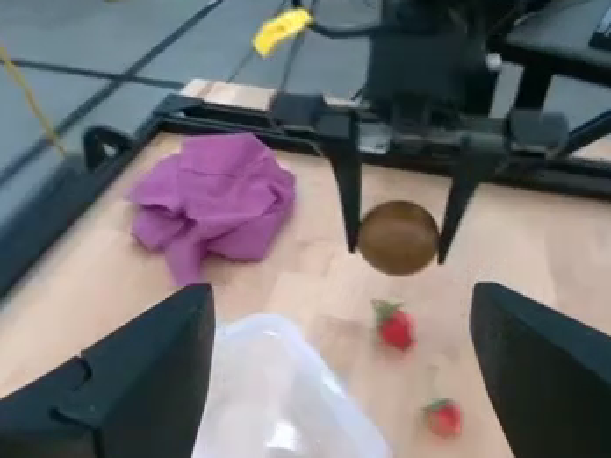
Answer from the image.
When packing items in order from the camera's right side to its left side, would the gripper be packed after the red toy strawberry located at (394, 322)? Yes.
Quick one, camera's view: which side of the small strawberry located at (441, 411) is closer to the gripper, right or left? Left.
